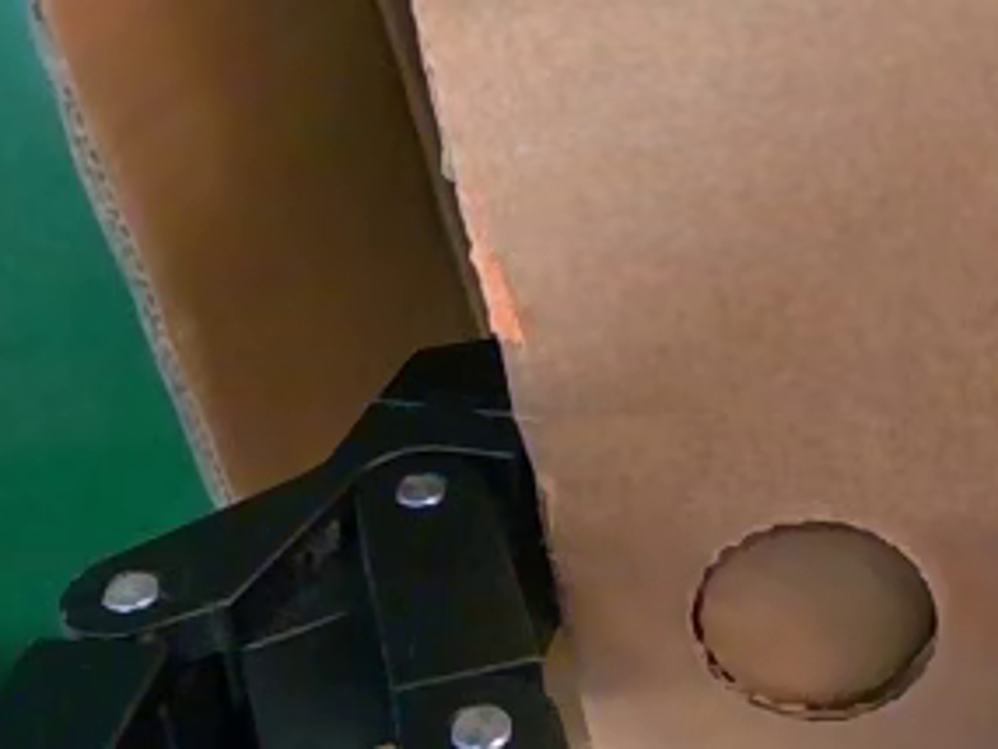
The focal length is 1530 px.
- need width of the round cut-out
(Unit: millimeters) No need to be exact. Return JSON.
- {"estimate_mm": 22}
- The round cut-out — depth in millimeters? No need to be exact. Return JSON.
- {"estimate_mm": 135}
